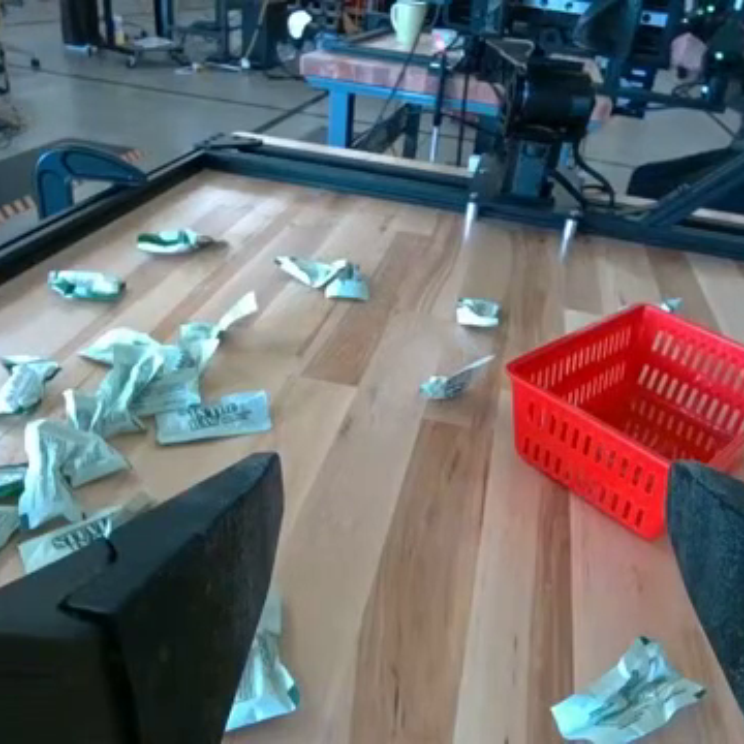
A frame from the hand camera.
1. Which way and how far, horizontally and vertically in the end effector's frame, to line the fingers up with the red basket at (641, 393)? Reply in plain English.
To center the red basket at (641, 393) on the tool axis, the gripper moves 13.5 centimetres right and 10.9 centimetres down.
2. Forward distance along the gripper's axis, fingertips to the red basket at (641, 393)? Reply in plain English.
The fingertips would draw level with the red basket at (641, 393) after a forward move of 32.5 centimetres.
